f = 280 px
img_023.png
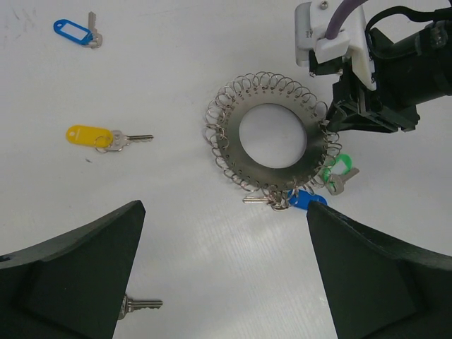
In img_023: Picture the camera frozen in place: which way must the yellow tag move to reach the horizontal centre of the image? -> Right.
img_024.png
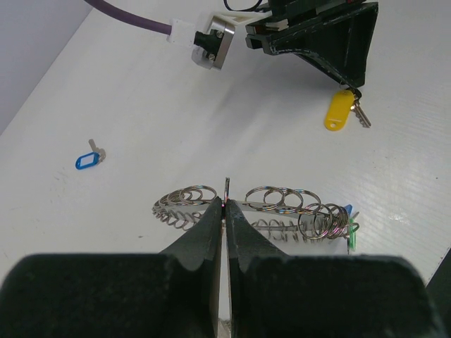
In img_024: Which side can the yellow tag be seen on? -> Right.
